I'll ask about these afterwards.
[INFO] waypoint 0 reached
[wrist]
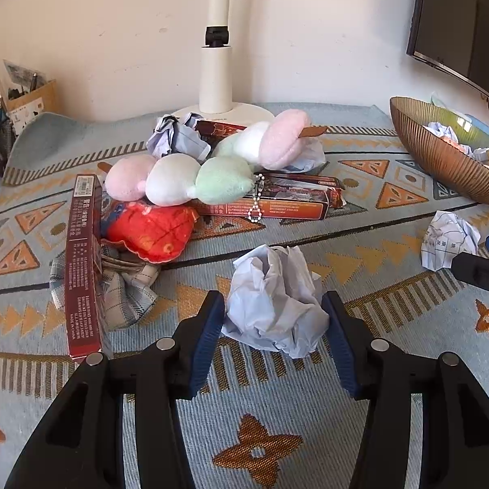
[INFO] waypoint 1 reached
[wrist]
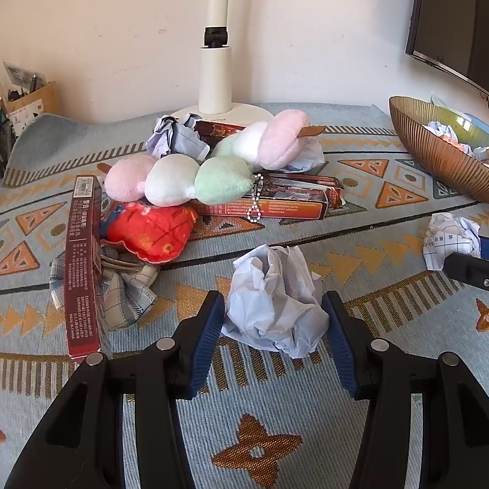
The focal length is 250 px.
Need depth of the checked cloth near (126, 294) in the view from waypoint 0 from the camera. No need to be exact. It's roughly 13 cm from the lens.
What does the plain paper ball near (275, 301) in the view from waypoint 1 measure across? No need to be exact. I'd say 4 cm.
